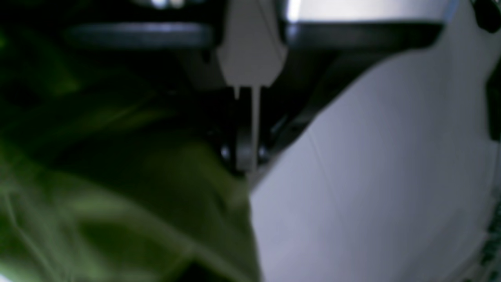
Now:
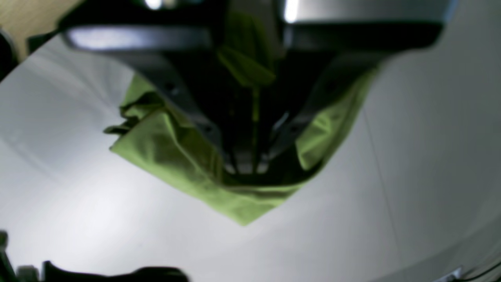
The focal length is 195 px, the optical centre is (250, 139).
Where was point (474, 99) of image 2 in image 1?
[403, 114]
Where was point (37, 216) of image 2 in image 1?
out of view
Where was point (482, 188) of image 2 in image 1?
[431, 203]
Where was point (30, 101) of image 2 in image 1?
out of view
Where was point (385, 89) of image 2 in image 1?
[326, 110]
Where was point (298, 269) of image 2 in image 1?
out of view
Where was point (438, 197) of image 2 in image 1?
[396, 222]
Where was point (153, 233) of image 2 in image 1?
out of view
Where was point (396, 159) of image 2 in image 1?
[352, 186]
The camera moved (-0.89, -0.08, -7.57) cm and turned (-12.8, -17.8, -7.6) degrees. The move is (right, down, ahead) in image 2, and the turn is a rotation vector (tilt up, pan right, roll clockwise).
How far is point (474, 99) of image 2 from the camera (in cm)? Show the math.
Match in image 1: (403, 114)
Lens distortion: too large to triangulate
Depth ≈ 27.2 cm
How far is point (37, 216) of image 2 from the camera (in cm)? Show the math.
Match in image 1: out of view, so can't triangulate
Depth ≈ 25.8 cm
